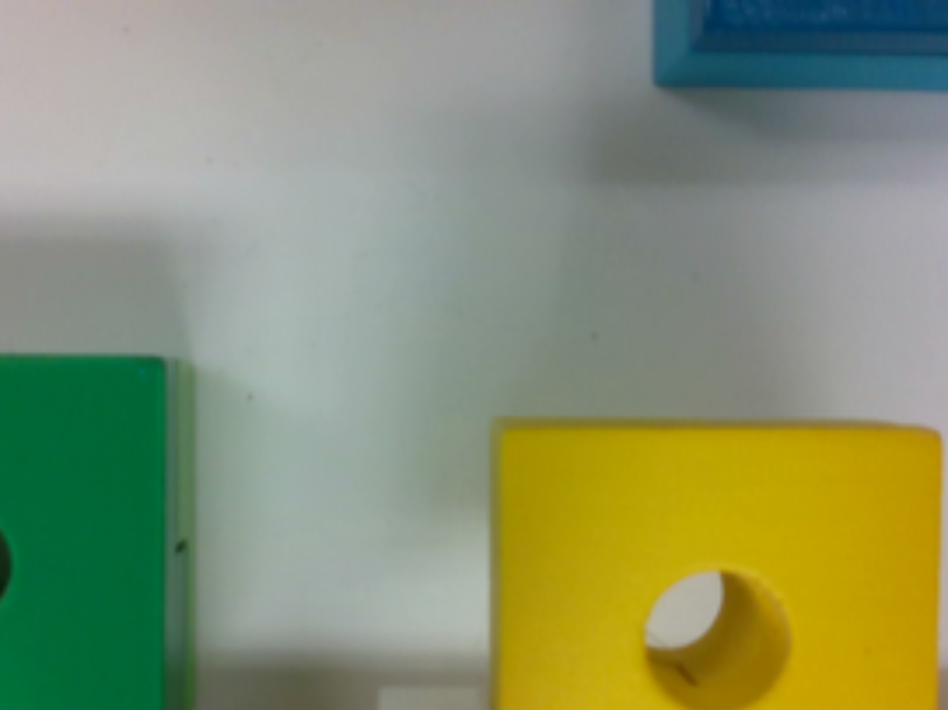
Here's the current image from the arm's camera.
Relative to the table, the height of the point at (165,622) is 3 cm.
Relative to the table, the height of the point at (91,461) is 3 cm.
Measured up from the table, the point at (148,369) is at 3 cm.
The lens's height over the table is 18 cm.
